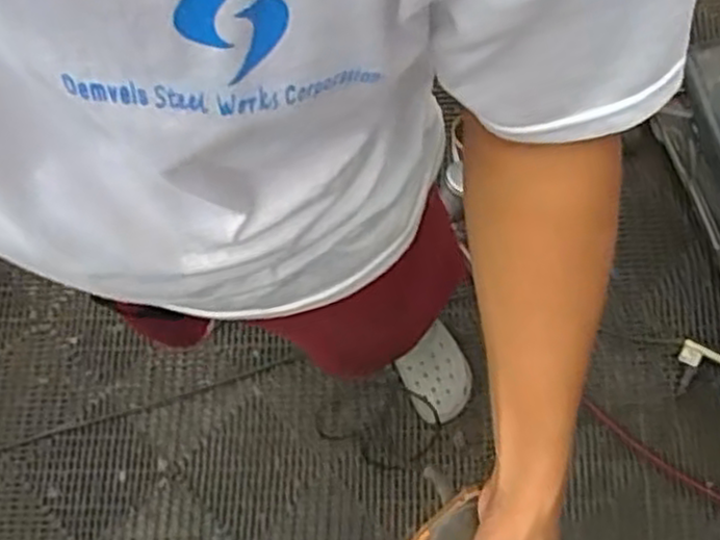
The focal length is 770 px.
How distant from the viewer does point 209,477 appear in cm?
143.7

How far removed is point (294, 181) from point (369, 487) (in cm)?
105.2

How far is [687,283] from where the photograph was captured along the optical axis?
1.361 meters

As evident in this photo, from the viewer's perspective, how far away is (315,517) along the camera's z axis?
54.16 inches

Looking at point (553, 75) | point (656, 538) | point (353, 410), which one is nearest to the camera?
point (553, 75)

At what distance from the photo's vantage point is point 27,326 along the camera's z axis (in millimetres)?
1541

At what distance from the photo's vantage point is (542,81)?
0.343 m

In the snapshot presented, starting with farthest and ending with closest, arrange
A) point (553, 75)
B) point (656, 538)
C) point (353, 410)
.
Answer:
point (353, 410)
point (656, 538)
point (553, 75)

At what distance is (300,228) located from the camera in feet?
1.492

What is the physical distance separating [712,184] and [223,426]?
96.8 centimetres

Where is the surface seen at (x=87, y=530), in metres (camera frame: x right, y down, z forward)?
(-0.469, 0.459, 1.438)

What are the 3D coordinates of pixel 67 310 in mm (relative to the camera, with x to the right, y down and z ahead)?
(-543, 77, 1543)

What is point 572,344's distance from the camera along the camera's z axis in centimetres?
43.1

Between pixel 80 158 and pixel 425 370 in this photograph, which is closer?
pixel 80 158

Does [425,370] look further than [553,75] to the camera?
Yes

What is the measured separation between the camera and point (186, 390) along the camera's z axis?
58.11 inches

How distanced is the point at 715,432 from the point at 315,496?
71.3cm

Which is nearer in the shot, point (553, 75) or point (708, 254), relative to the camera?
point (553, 75)

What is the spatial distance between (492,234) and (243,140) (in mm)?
158

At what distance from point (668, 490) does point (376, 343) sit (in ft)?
2.439

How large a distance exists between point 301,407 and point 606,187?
108.4 centimetres

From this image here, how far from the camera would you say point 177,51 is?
0.912 feet

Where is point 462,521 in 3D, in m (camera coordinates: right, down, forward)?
(0.073, 0.175, 0.529)
